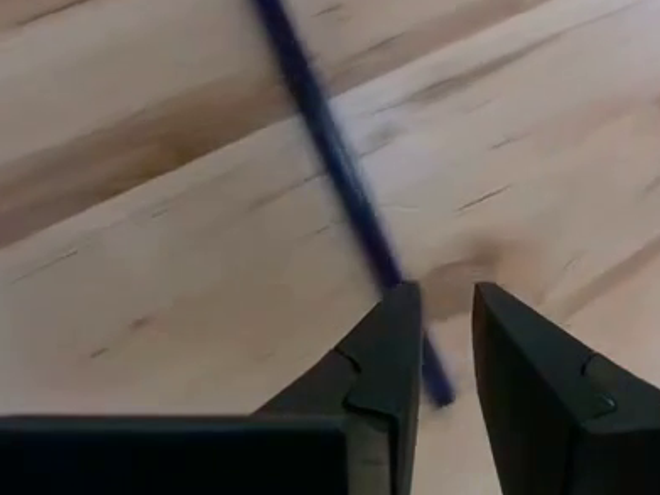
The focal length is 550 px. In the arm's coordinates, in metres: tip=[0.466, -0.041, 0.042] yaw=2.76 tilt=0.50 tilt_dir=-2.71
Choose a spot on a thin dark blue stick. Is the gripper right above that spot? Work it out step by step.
Thin dark blue stick: at (294, 66)
Spot straight below the gripper: (381, 283)
Error right in the picture ≈ -0.025 m
Error up in the picture ≈ 0.059 m
Picture right, in the arm's axes = (cos(yaw), sin(yaw)) = (cos(2.76), sin(2.76)) = (-0.928, 0.372)
Picture up, in the arm's axes = (-sin(yaw), cos(yaw)) = (-0.372, -0.928)
Move = error right × picture right + error up × picture up = -0.025 × (-0.928, 0.372) + 0.059 × (-0.372, -0.928) = (0.001, -0.064) m
New position = tip + move = (0.466, -0.041) + (0.001, -0.064) = (0.467, -0.105) m
Distance to move = √(0.001² + (-0.064)²) = 0.064 m
Lined up (within 0.02 m)? 0.064 ≥ 0.02, so no
